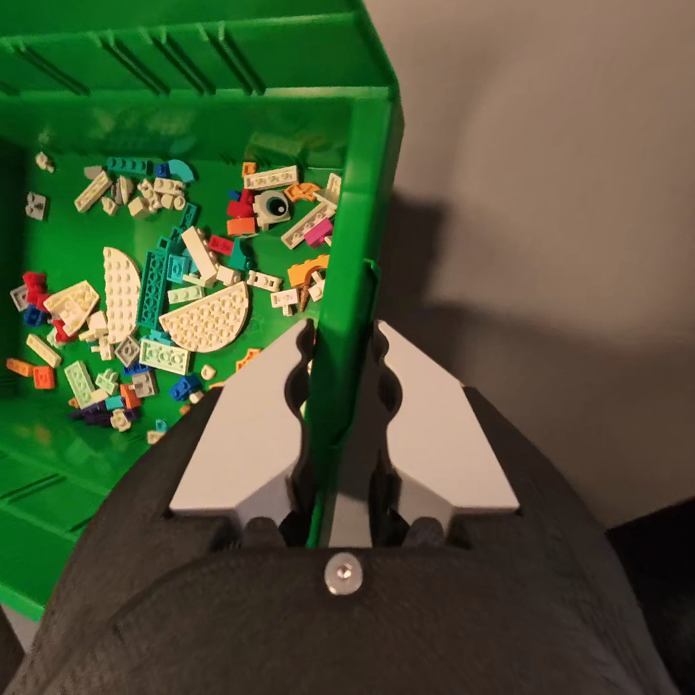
Of the spot at (161, 388) and the spot at (21, 618), the more distant from the viewpoint is the spot at (21, 618).
Measured point to point, the spot at (674, 543) and the spot at (676, 220) are 21.8 cm apart.
The estimated depth of the spot at (305, 255) from the camera is 18.2 cm.
Between the spot at (674, 543) and the spot at (55, 109), the one that lies farther from the camera is the spot at (674, 543).
The estimated depth of the spot at (676, 220) from the camera is 13.7 cm.
The estimated depth of the spot at (291, 310) from the camera is 18.5 cm.
The direct distance between the spot at (21, 618) and the spot at (305, 255) works out to 39.9 cm.
The 3D distance between the spot at (291, 310) and the spot at (55, 109) comes to 16.1 cm.
